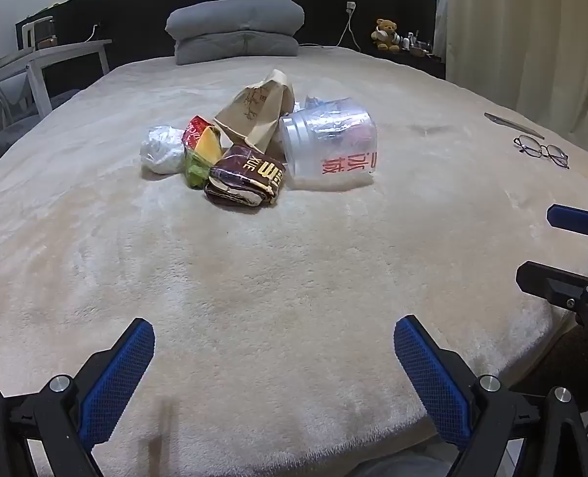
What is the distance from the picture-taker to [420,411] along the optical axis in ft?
0.495

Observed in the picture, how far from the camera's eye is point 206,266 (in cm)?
18.8

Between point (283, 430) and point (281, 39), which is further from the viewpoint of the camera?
point (281, 39)

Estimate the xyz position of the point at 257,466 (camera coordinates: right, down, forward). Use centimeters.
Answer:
(-1.7, 12.0, 12.5)

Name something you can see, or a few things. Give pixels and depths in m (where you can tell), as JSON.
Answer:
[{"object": "clear plastic cup", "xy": [330, 143]}, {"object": "red-yellow-green packet", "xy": [203, 148], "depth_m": 0.247}, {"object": "beige fleece bed", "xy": [274, 279], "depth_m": 0.190}, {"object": "white crumpled bag", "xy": [163, 149], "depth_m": 0.257}, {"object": "dark brown wrapper", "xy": [245, 177], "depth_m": 0.227}, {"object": "brown paper bag", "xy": [257, 111], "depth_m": 0.289}]

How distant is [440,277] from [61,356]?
260mm

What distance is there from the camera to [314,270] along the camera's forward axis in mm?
198

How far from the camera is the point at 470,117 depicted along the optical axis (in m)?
0.537

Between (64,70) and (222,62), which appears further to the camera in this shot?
(64,70)

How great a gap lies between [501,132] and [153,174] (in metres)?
0.639

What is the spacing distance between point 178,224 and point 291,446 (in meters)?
0.164

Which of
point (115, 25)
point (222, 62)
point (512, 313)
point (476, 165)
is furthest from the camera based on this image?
point (115, 25)

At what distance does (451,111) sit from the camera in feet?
1.794

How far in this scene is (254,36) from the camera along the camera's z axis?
1.224m

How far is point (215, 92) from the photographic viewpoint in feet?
1.846

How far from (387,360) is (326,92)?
0.518m

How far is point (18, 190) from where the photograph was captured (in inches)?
10.11

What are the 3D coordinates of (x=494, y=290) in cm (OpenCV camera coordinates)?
(16.0, 4.1, 19.9)
